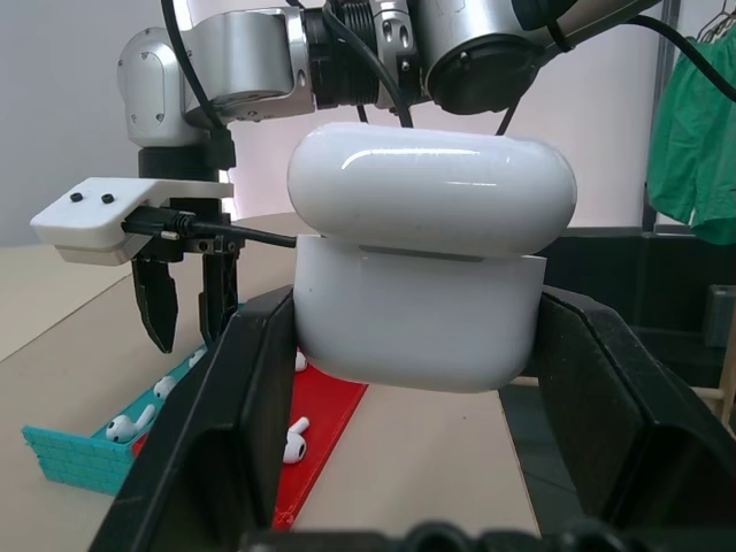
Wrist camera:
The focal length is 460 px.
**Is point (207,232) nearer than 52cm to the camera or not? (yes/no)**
Yes

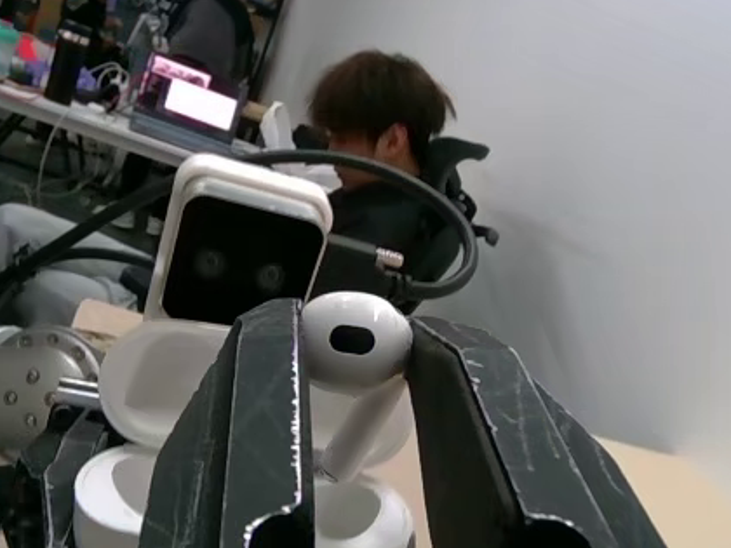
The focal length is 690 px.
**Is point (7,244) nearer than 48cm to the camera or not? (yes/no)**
No

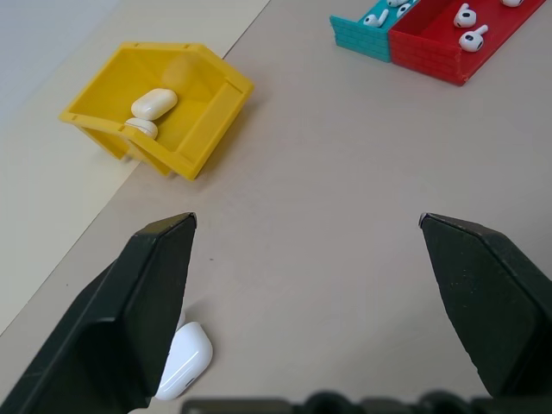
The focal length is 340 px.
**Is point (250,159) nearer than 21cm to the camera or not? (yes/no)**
No

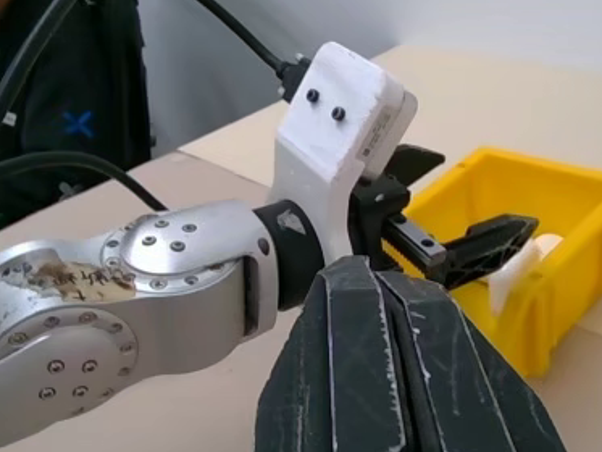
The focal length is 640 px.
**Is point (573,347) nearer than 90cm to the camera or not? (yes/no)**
Yes

